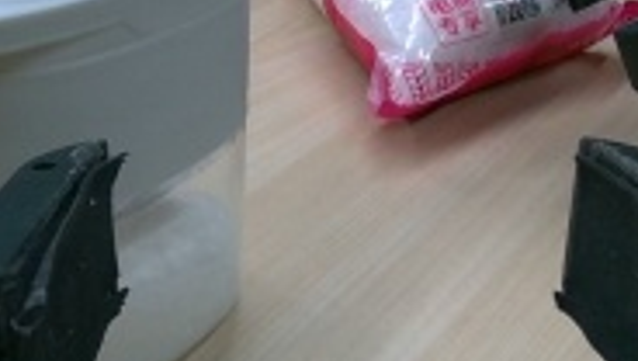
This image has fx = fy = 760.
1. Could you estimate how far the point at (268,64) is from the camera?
~328 millimeters
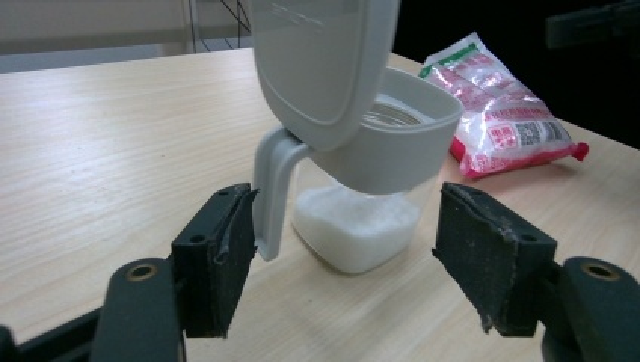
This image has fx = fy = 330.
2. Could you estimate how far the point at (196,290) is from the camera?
~71 millimeters
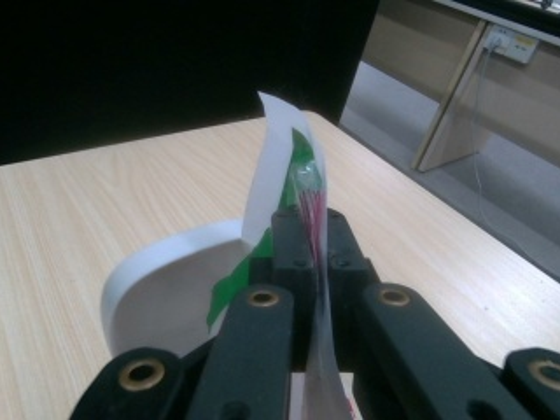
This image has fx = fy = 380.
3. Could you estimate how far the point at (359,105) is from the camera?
~2408 millimeters
